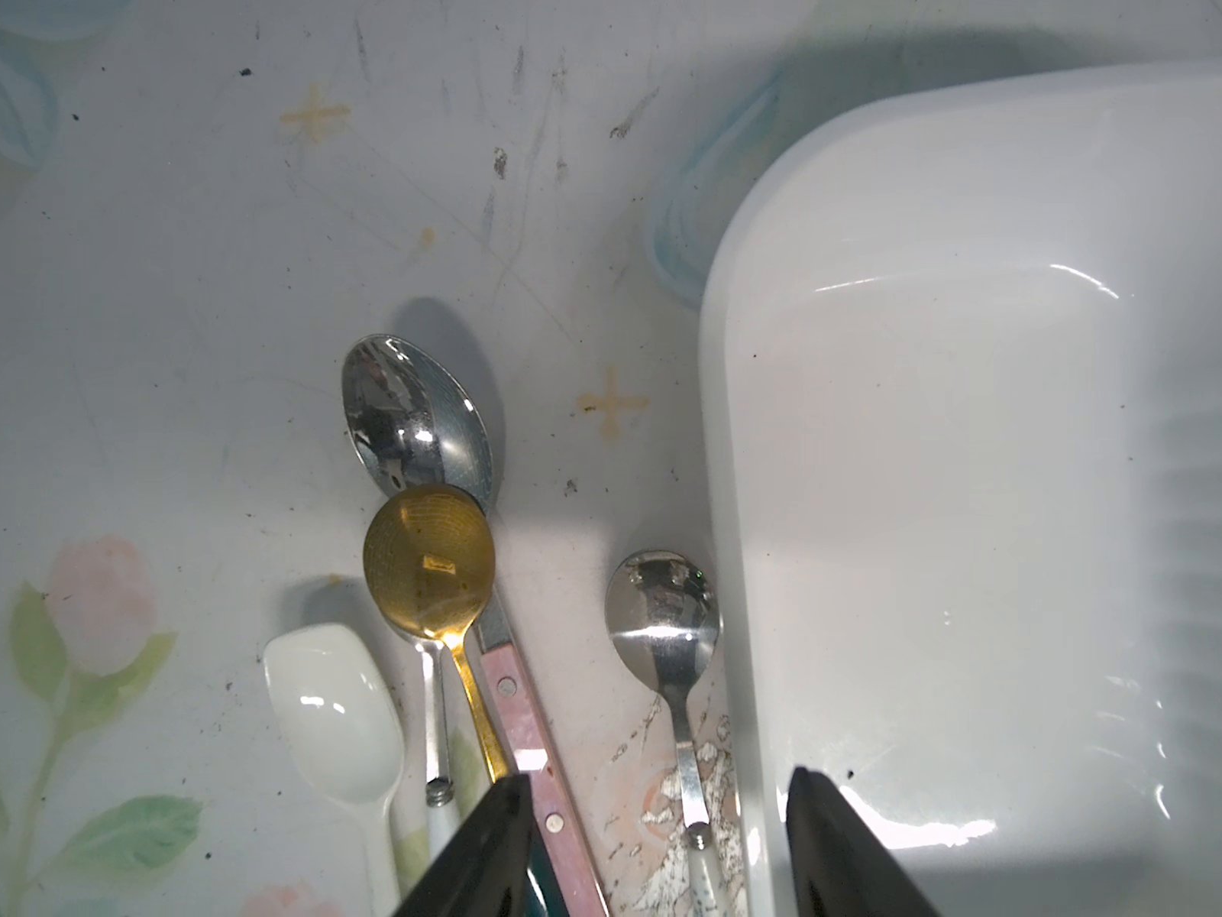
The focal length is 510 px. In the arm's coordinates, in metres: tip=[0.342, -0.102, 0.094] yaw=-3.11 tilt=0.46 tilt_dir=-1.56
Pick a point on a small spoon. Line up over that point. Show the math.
Small spoon: at (327, 689)
Going straight down, the gripper lands at: (661, 651)
Error right in the image ≈ -0.108 m
Error up in the image ≈ -0.014 m
Image right, in the arm's axes = (cos(yaw), sin(yaw)) = (cos(-3.11), sin(-3.11)) = (-1.000, -0.032)
Image up, in the arm's axes = (-sin(yaw), cos(yaw)) = (0.032, -1.000)
Move = error right · image right + error up · image up = -0.108 · (-1.000, -0.032) + (-0.014) · (0.032, -1.000) = (0.108, 0.017) m
Target = tip + move = (0.342, -0.102) + (0.108, 0.017) = (0.450, -0.085) m
Length of the move = √(0.108² + 0.017²) = 0.109 m
Lined up before the move (within 0.02 m)? 0.109 ≥ 0.02, so no
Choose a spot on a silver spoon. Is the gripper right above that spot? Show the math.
Silver spoon: at (663, 619)
Going straight down, the gripper lands at: (661, 651)
Error right in the image ≈ 0.000 m
Error up in the image ≈ 0.010 m
Image right, in the arm's axes = (cos(yaw), sin(yaw)) = (cos(-3.11), sin(-3.11)) = (-1.000, -0.032)
Image up, in the arm's axes = (-sin(yaw), cos(yaw)) = (0.032, -1.000)
Move = error right · image right + error up · image up = 0.000 · (-1.000, -0.032) + 0.010 · (0.032, -1.000) = (0.000, -0.010) m
Target = tip + move = (0.342, -0.102) + (0.000, -0.010) = (0.342, -0.112) m
Length of the move = √(0.000² + (-0.010)²) = 0.010 m
Lined up (within 0.02 m)? 0.010 < 0.02, so yes
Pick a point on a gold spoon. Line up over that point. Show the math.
Gold spoon: at (428, 539)
Going straight down, the gripper lands at: (661, 651)
Error right in the image ≈ -0.073 m
Error up in the image ≈ 0.032 m
Image right, in the arm's axes = (cos(yaw), sin(yaw)) = (cos(-3.11), sin(-3.11)) = (-1.000, -0.032)
Image up, in the arm's axes = (-sin(yaw), cos(yaw)) = (0.032, -1.000)
Move = error right · image right + error up · image up = -0.073 · (-1.000, -0.032) + 0.032 · (0.032, -1.000) = (0.074, -0.030) m
Target = tip + move = (0.342, -0.102) + (0.074, -0.030) = (0.416, -0.132) m
Length of the move = √(0.074² + (-0.030)²) = 0.080 m
Lined up before the move (within 0.02 m)? 0.080 ≥ 0.02, so no
